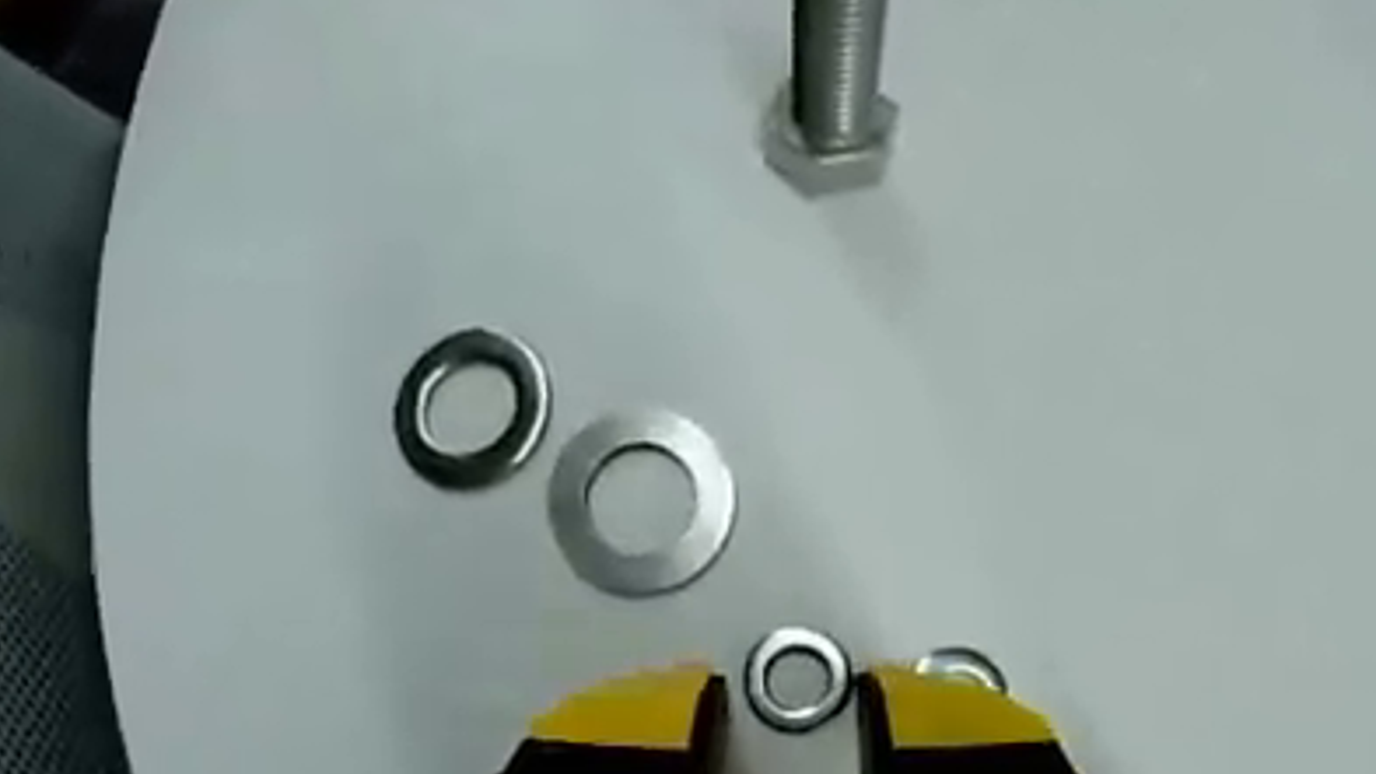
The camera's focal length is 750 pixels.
Is the grey washer located at [610, 569] narrow enough for the fingers, given they open to 5cm?
(A) No (B) Yes
B
To move the small washer located at [789, 646] onto the spot where the grey washer located at [610, 569] is, which way and how far in camera left/right, up/down and forward/back?
(A) right 3.3cm / up 1.2cm / forward 0.7cm (B) left 3.3cm / up 1.2cm / forward 0.7cm
B
